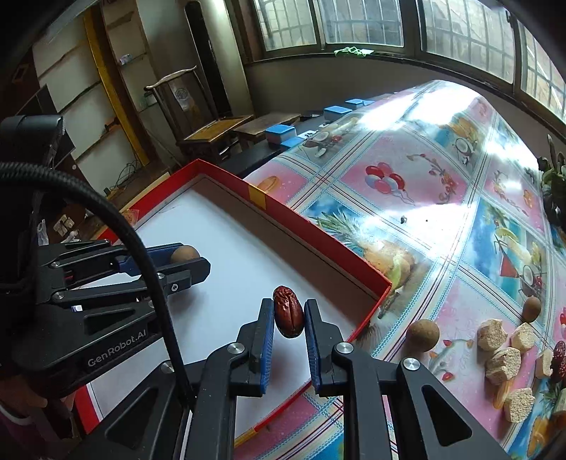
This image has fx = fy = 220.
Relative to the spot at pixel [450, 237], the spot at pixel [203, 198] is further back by 76mm.
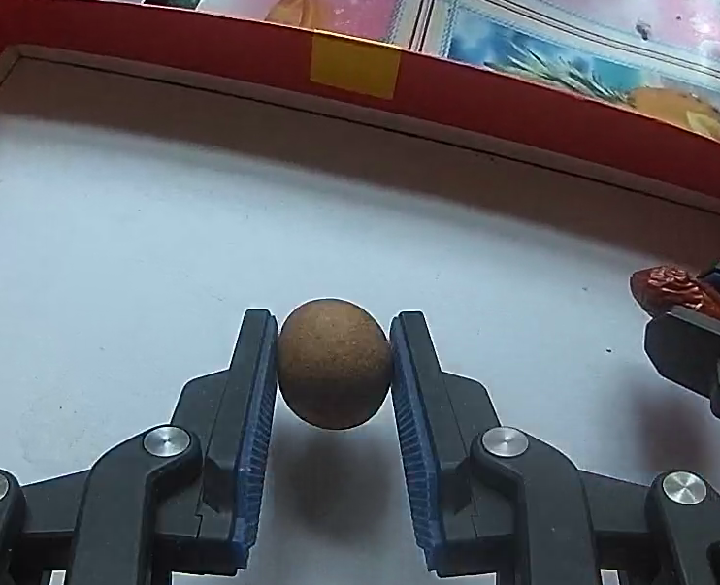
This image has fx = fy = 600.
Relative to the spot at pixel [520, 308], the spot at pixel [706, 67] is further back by 51mm.
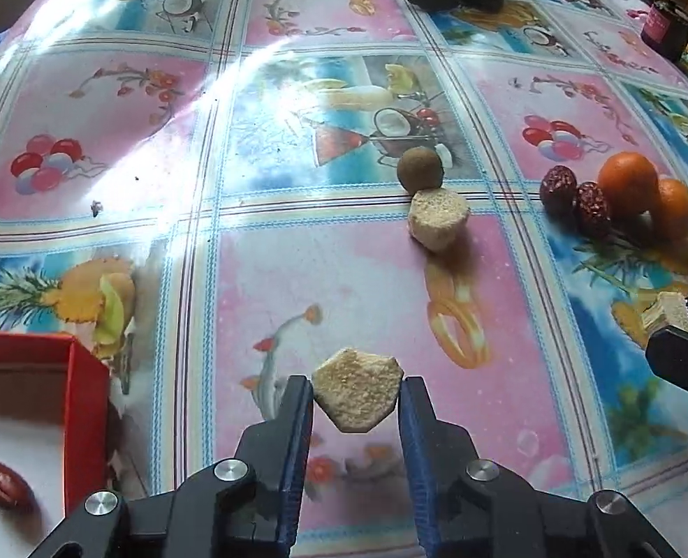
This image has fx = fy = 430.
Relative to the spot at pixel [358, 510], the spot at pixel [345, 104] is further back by 106mm.
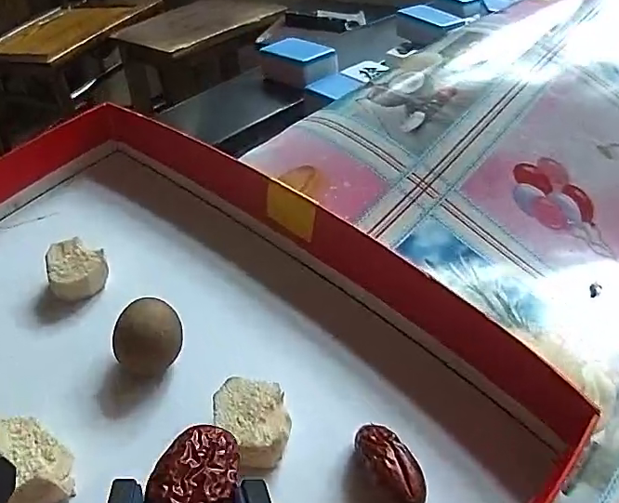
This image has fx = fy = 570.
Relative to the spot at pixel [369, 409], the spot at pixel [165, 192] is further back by 80mm.
